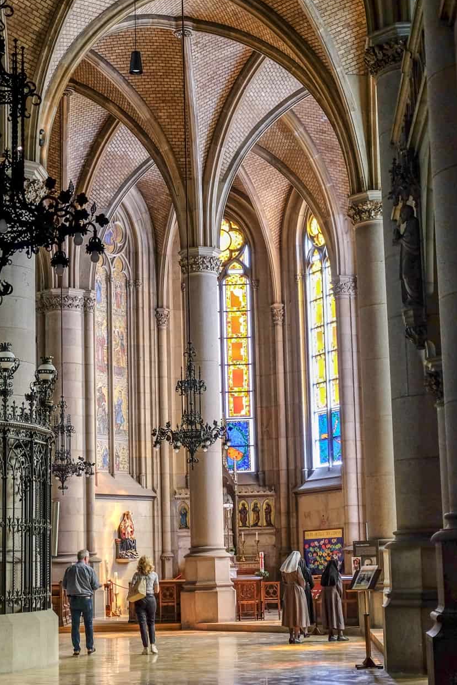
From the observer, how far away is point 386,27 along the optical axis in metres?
13.4

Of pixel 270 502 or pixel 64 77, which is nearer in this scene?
pixel 64 77

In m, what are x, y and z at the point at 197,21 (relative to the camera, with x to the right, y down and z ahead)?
(-0.61, -6.25, 22.45)

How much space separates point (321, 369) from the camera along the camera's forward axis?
30.4 metres

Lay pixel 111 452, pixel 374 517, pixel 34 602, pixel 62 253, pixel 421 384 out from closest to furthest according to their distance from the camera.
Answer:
1. pixel 62 253
2. pixel 421 384
3. pixel 34 602
4. pixel 374 517
5. pixel 111 452

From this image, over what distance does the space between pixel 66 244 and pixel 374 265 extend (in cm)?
989

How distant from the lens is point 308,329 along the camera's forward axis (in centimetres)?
3091

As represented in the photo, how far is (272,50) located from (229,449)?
39.8ft

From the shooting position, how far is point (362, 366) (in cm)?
1921

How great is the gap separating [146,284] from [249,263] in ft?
9.77

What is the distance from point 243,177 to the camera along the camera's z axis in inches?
1198

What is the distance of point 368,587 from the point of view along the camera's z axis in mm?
12380

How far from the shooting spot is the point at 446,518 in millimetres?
7519

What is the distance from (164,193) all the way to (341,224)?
5.47m

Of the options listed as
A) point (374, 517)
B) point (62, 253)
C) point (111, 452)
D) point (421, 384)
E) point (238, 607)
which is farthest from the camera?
point (111, 452)

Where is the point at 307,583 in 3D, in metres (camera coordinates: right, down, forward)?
(1.33, 4.08, 19.63)

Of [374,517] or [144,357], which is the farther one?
[144,357]

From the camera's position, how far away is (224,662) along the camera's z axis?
47.1 feet

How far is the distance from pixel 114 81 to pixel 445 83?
16.4 metres

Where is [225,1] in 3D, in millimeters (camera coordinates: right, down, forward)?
(-62, -6423, 21693)

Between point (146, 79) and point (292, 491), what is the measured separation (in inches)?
462

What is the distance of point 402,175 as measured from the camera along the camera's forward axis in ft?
36.8

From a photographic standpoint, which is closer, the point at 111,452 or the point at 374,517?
the point at 374,517
